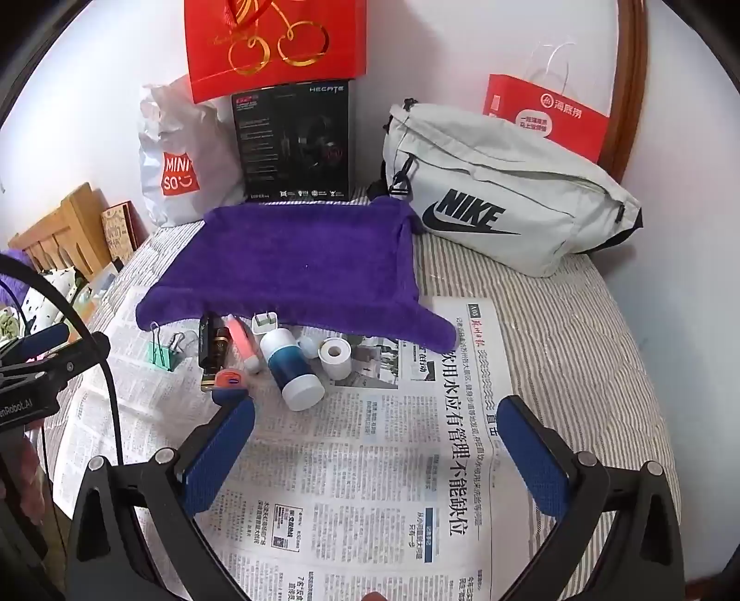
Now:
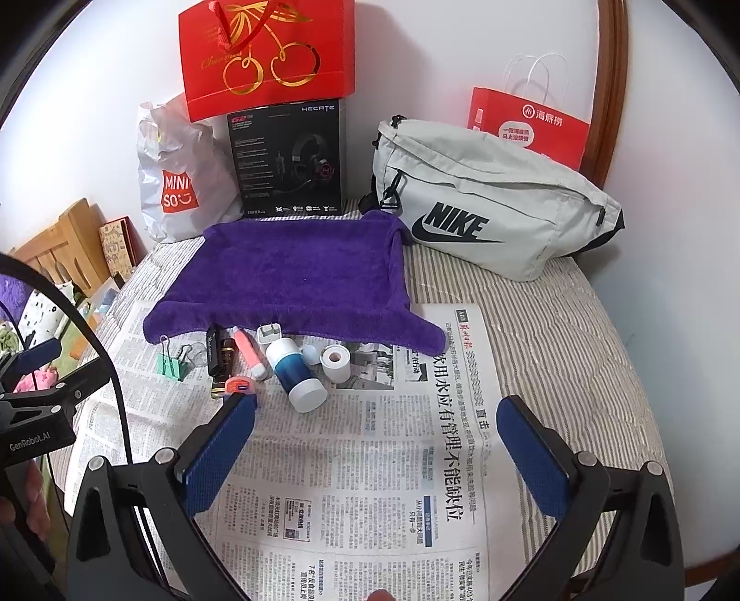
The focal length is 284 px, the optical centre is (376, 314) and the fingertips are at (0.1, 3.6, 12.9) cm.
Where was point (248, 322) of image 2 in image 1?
[244, 311]
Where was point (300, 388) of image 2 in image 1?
[295, 384]
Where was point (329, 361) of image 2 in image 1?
[328, 355]
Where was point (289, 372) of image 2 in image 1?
[283, 366]
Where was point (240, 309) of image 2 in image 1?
[236, 297]
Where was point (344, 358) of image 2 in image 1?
[345, 352]
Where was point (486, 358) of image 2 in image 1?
[499, 358]
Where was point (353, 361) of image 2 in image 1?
[354, 356]
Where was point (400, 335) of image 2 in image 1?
[407, 330]
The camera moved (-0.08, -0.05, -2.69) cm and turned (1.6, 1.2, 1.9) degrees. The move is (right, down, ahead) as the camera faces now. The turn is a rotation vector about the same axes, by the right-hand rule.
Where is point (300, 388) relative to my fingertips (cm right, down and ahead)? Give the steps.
In image 1: (295, 384)
Lens distortion: small
Without the rotation = (295, 384) rotated by (-1.6, -1.2, -1.9) degrees = (290, 396)
Disparity in x = 290 − 300 = -10 px
Pixels from centre = 290 − 376 = -86 px
Depth = (focal length × move right − pixels from centre × move ahead) ÷ disparity = (284 × (-0.08) − (-86) × (-2.69)) ÷ (-10) = (-22.72 − 231.34) ÷ (-10) = -254.06 ÷ (-10) = 25.4 cm
Right of the camera ≈ -7.1 cm
Down from the camera ≈ 6.9 cm
From the fingertips = (right, down, depth) − fingertips = (-7.1, 6.9, 25.4) − (0.1, 3.6, 12.9) = (-7.2, 3.3, 12.5) cm
Between the fingers? no
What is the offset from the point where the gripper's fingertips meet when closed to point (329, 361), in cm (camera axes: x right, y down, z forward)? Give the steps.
In image 1: (328, 355)
Lens distortion: small
Without the rotation = (328, 355) rotated by (-1.6, -1.2, -1.9) degrees = (323, 365)
Disparity in x = 323 − 329 = -6 px, too small to triangulate
Depth by eye ≈ 27.5 cm
Right of the camera = (x − centre x) × depth ÷ focal length = (329 − 376) × 27.5 ÷ 284 = -4.6 cm
Down from the camera = (y − centre y) × depth ÷ focal length = (361 − 314) × 27.5 ÷ 284 = 4.6 cm
From the fingertips = (right, down, depth) − fingertips = (-4.6, 4.6, 27.5) − (0.1, 3.6, 12.9) = (-4.7, 1.0, 14.6) cm
Between the fingers? no
